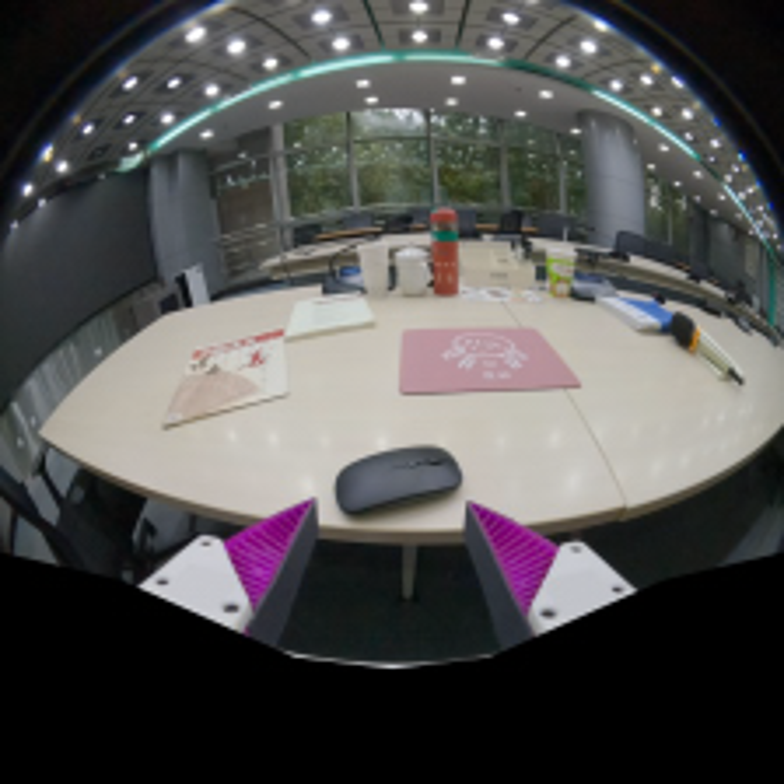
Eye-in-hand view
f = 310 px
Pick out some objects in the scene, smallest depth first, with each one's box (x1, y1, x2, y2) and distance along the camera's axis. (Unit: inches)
- black computer mouse: [336, 444, 462, 514]; 9.9 in
- pink mouse pad: [399, 329, 581, 396]; 18.2 in
- magazine: [164, 329, 287, 427]; 18.7 in
- red bottle: [430, 206, 458, 298]; 25.7 in
- green cup: [546, 252, 574, 298]; 25.8 in
- white notebook: [287, 294, 374, 340]; 25.9 in
- white mug: [357, 242, 388, 298]; 27.6 in
- white mug: [396, 248, 430, 298]; 27.7 in
- black chair: [616, 231, 648, 256]; 102.7 in
- black chair: [497, 210, 522, 234]; 107.2 in
- black chair: [536, 214, 578, 242]; 112.1 in
- black chair: [382, 214, 413, 234]; 112.2 in
- black chair: [294, 224, 322, 248]; 166.3 in

